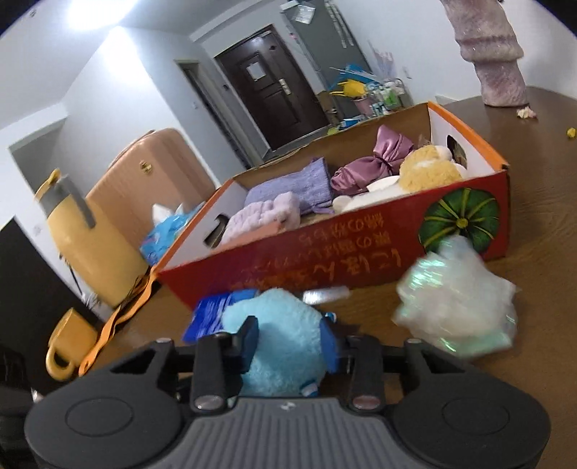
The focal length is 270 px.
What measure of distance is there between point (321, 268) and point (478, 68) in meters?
0.494

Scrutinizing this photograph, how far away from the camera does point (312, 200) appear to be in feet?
1.055

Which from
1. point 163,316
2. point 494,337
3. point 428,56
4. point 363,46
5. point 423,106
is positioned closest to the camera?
point 494,337

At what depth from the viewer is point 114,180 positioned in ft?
1.583

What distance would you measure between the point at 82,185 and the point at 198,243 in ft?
12.382

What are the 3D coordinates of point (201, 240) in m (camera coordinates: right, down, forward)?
(-0.111, -0.025, 0.323)

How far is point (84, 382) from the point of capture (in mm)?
51

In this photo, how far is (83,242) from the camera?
40.7 cm

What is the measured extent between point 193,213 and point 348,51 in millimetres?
2740

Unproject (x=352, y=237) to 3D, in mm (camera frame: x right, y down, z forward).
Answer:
(40, -14, 170)

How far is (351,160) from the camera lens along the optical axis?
0.338m

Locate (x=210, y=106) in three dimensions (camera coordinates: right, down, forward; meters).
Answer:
(-1.089, -2.109, 3.135)

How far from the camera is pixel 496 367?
104 millimetres

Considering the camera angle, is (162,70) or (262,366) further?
(162,70)

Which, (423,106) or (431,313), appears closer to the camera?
(431,313)

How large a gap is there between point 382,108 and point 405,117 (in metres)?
1.717

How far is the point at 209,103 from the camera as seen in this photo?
312.1 cm

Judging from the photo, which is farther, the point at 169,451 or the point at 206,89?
the point at 206,89

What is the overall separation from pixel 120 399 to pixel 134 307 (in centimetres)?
42.2

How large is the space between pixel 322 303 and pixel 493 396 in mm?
164

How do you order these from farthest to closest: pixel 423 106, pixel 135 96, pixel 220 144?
pixel 220 144, pixel 135 96, pixel 423 106

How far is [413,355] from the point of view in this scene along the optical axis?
0.252 ft

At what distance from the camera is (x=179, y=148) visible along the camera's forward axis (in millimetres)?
524
